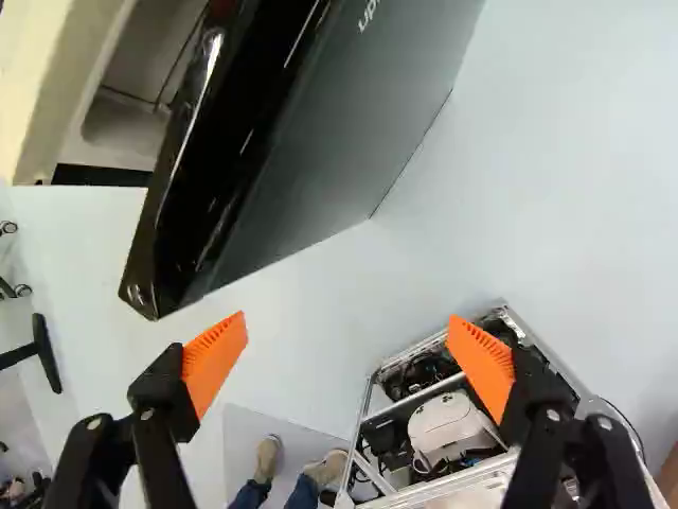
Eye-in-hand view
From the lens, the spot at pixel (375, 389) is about 998 millimeters away.
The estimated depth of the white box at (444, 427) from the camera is 527 millimeters.
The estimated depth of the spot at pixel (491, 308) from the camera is 818 millimeters.
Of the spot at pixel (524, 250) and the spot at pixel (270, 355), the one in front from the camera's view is the spot at pixel (524, 250).
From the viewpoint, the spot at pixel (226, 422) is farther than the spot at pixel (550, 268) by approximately 523 millimeters.
